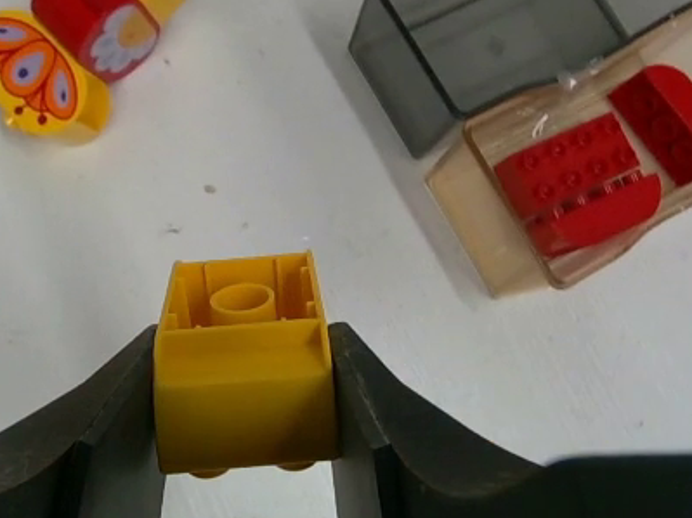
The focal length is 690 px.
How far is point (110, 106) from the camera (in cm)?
33.0
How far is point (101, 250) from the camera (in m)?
0.322
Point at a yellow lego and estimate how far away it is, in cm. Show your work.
Position in the image: (243, 368)
Edge pixels: (156, 373), (330, 358)
Span in pixels = sqrt((330 - 156)**2 + (373 - 358)**2) = 175 px
Physical span ~ 3.1 cm
Distance from the camera = focal length * physical span / span in pixels = 690 * 3.1 / 175 = 12.2 cm
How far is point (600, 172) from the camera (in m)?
0.329
